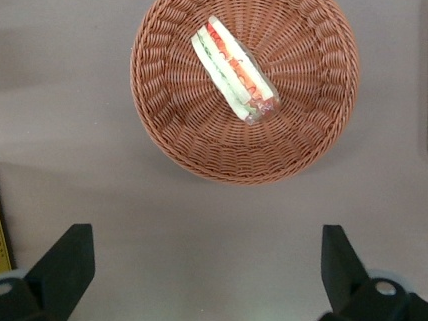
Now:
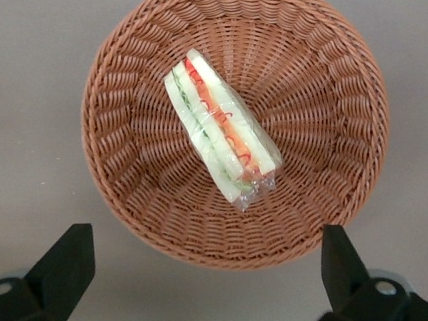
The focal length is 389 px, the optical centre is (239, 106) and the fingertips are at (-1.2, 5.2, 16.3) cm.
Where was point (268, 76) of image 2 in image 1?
[269, 37]
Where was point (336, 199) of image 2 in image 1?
[320, 131]
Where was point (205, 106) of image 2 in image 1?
[222, 56]
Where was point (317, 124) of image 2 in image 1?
[307, 74]
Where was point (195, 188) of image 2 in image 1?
[213, 125]
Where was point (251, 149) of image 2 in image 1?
[256, 83]
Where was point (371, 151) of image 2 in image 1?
[346, 93]
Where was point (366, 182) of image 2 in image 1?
[342, 116]
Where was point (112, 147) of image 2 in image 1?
[152, 91]
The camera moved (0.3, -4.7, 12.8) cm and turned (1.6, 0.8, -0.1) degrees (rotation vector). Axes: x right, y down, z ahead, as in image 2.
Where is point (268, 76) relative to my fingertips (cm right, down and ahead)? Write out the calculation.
Match in image 1: (269, 37)
Lens distortion: small
With the camera's turn undone = (269, 37) rotated by (-1.6, -0.8, 0.1) degrees = (264, 48)
Shift in y = 48 - 76 = -28 px
Pixels from centre = 48 - 106 = -58 px
Depth = (focal length · move down - pixels from centre · move ahead) / shift = (389 · (-4.7) - (-58) · 12.8) / (-28) = (-1828.3 - (-742.4)) / (-28) = -1085.9 / (-28) = 38.8 cm
Right of the camera = (x - centre x) · depth / focal length = (268 - 239) · 38.8 / 389 = 2.9 cm
Down from the camera = (y - centre y) · depth / focal length = (76 - 106) · 38.8 / 389 = -3.0 cm
From the fingertips = (right, down, depth) - fingertips = (2.9, -3.0, 38.8) - (-1.2, 5.2, 16.3) = (4.1, -8.2, 22.5) cm
Between the fingers? no
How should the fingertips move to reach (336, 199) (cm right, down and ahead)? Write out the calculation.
Match in image 1: (320, 131)
Lens distortion: small
With the camera's turn undone = (320, 131) rotated by (-1.6, -0.8, 0.1) degrees = (314, 142)
Shift in y = 142 - 199 = -57 px
Pixels from centre = 142 - 106 = 36 px
Depth = (focal length · move down - pixels from centre · move ahead) / shift = (389 · (-4.7) - 36 · 12.8) / (-57) = (-1828.3 - 460.8) / (-57) = -2289.1 / (-57) = 40.2 cm
Right of the camera = (x - centre x) · depth / focal length = (336 - 239) · 40.2 / 389 = 10.0 cm
Down from the camera = (y - centre y) · depth / focal length = (199 - 106) · 40.2 / 389 = 9.6 cm
From the fingertips = (right, down, depth) - fingertips = (10.0, 9.6, 40.2) - (-1.2, 5.2, 16.3) = (11.2, 4.4, 23.9) cm
Between the fingers? no
